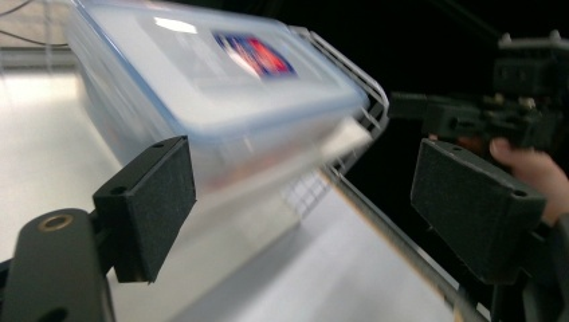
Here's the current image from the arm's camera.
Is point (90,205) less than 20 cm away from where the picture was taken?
No.

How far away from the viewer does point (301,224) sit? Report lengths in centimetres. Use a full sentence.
The depth at point (301,224) is 49.0 cm.

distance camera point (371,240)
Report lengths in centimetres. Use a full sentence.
From the lens, point (371,240) is about 55.4 cm away.

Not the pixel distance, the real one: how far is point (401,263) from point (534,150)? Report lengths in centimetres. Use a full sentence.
Point (401,263) and point (534,150) sit about 37.2 cm from each other.

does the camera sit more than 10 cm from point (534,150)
Yes.

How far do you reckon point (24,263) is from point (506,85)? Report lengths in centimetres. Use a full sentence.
The actual distance between point (24,263) and point (506,85) is close to 35.1 cm.

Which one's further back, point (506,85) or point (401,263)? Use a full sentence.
Comparing point (401,263) and point (506,85), the more distant object is point (401,263).

